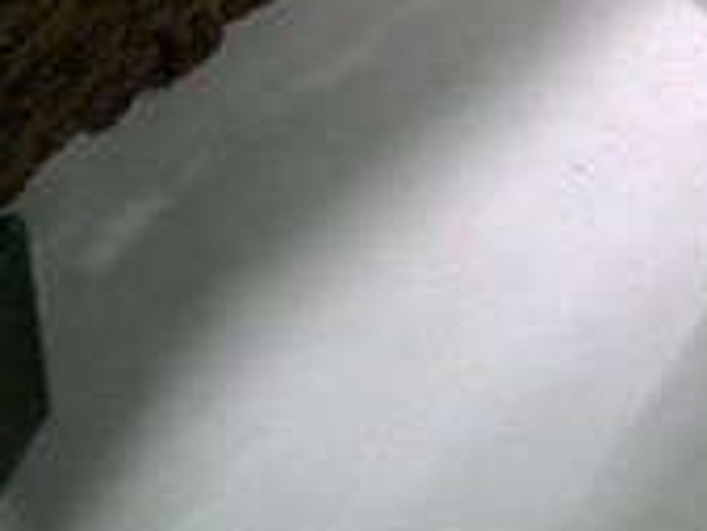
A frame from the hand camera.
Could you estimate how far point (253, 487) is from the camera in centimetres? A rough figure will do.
9cm.
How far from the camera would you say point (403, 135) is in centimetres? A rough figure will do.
11cm.
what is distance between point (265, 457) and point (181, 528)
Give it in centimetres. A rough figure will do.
1cm.
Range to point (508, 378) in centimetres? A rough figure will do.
10cm.
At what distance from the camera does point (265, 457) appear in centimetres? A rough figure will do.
10cm.
